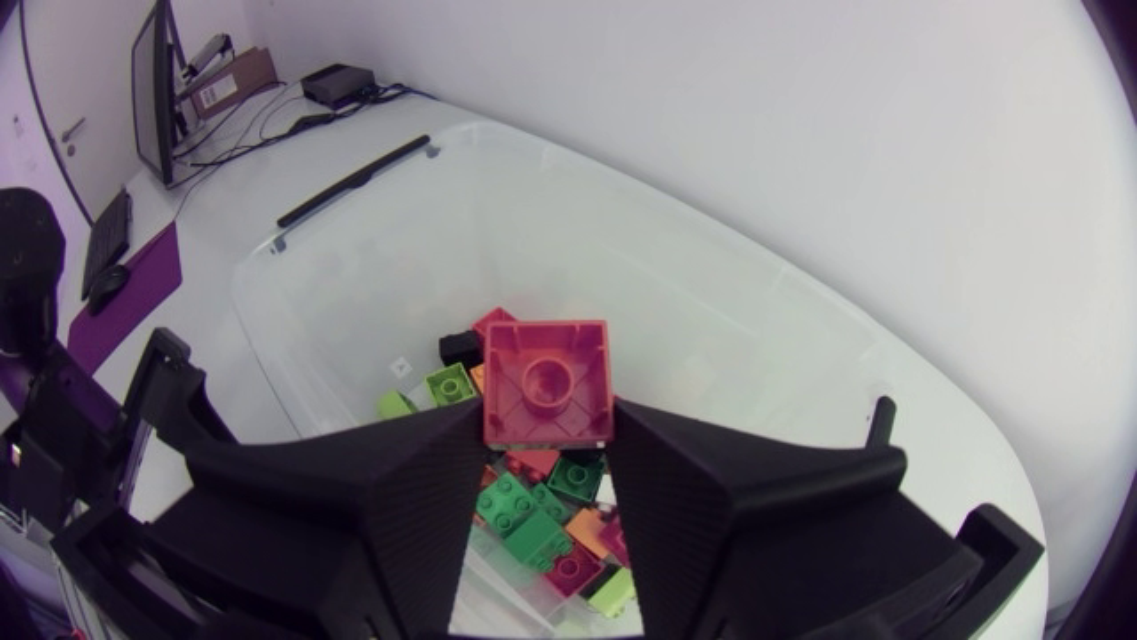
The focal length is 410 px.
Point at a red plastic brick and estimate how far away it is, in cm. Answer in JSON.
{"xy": [546, 356], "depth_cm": 10.4}
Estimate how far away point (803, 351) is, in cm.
16.7
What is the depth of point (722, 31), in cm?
32.6
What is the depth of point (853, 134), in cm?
29.4
